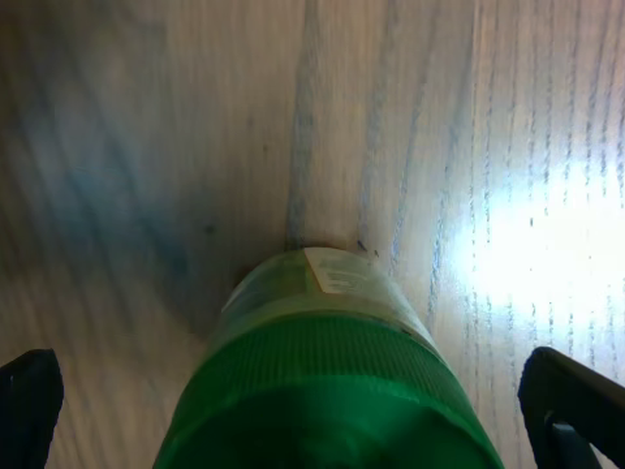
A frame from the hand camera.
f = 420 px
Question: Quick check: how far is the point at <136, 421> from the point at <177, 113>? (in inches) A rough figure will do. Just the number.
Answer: 5

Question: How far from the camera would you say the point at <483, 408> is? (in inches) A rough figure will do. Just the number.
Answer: 6

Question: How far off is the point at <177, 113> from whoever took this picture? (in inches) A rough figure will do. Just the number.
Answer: 5

